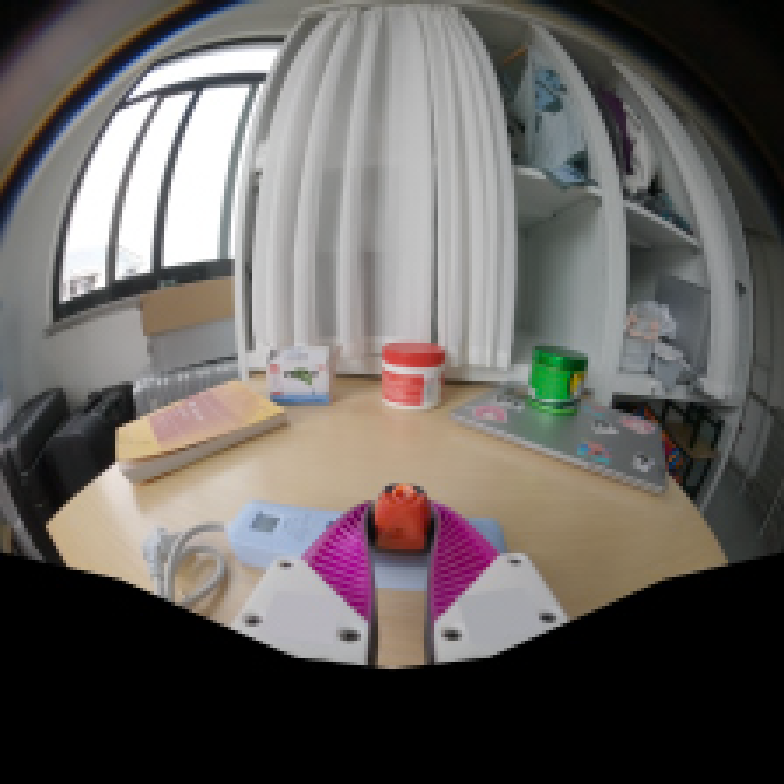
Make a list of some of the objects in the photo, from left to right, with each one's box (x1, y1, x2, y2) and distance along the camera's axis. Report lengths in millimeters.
- yellow book: [116, 382, 287, 483]; 372 mm
- white radiator: [133, 360, 238, 416]; 647 mm
- cardboard box: [140, 276, 234, 336]; 701 mm
- white power cable: [144, 525, 228, 606]; 142 mm
- light blue power strip: [228, 500, 508, 592]; 176 mm
- white small box: [266, 346, 336, 406]; 460 mm
- red and white jar: [382, 343, 444, 410]; 435 mm
- gray laptop: [452, 385, 665, 494]; 307 mm
- green container: [528, 346, 588, 416]; 391 mm
- white small box: [620, 336, 654, 374]; 529 mm

